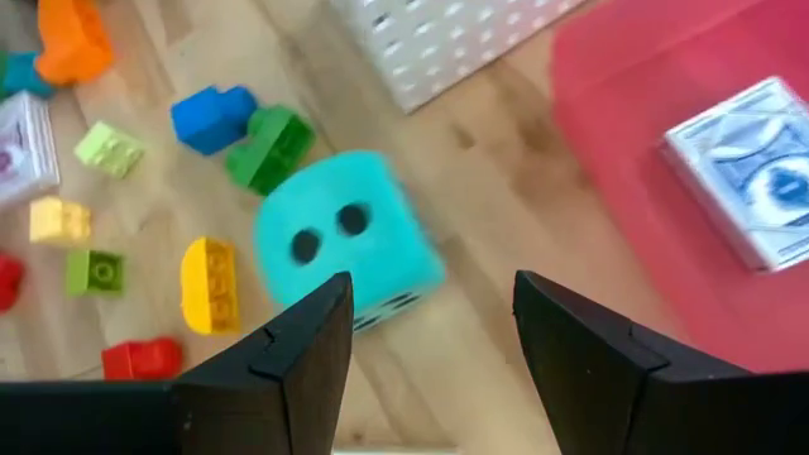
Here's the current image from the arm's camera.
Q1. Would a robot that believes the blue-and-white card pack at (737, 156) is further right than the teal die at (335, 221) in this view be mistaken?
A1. no

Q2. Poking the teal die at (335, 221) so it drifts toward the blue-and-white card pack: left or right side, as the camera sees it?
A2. left

